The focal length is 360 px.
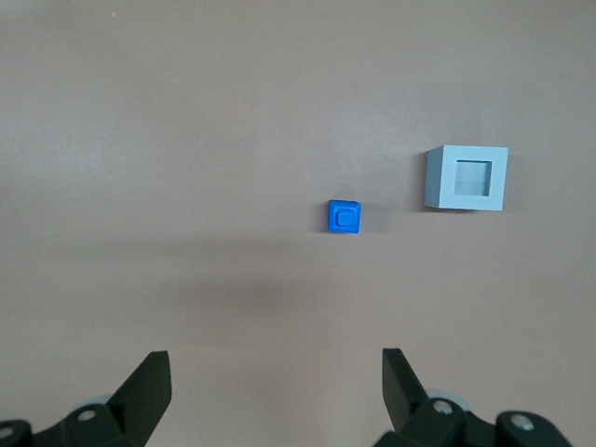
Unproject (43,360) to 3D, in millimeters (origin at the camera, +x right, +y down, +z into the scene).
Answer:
(-487, 257, 668)

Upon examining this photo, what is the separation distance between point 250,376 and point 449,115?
0.57 m

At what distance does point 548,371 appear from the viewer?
2.021 ft

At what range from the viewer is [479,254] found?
1.975 feet

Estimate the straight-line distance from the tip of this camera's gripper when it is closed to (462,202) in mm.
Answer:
443

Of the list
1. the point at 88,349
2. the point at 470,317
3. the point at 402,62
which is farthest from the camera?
the point at 88,349

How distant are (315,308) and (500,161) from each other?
0.37 meters

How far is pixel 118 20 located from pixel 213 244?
0.41m

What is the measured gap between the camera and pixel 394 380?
4.69 inches

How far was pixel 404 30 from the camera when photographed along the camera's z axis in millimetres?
571

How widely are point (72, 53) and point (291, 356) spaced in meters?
0.65

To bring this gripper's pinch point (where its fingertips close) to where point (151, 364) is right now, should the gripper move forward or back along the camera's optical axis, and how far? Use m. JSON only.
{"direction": "back", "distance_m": 0.030}

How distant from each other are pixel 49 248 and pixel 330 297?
0.51m

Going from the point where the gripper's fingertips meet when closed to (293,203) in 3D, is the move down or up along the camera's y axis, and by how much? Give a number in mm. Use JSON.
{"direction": "up", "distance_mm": 88}

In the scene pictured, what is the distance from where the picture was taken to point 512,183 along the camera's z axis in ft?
1.92

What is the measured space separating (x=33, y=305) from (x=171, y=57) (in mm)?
518

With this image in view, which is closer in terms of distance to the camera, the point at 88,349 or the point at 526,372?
the point at 526,372

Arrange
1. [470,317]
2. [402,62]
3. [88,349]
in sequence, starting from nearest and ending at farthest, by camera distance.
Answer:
[402,62] → [470,317] → [88,349]

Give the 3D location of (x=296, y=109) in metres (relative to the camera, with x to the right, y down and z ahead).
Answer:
(-0.009, -0.190, 0.594)

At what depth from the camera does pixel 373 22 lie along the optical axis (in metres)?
0.57

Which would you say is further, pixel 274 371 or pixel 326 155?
pixel 274 371

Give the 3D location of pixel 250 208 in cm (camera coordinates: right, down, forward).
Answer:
(-8.9, -2.7, 61.6)

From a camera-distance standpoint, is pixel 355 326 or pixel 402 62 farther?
pixel 355 326

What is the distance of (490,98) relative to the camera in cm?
57.5

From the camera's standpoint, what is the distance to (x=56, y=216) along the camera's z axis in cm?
63.6

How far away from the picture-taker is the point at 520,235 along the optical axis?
595mm

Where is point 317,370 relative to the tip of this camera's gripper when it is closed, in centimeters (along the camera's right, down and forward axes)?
(3.7, 20.8, 48.4)
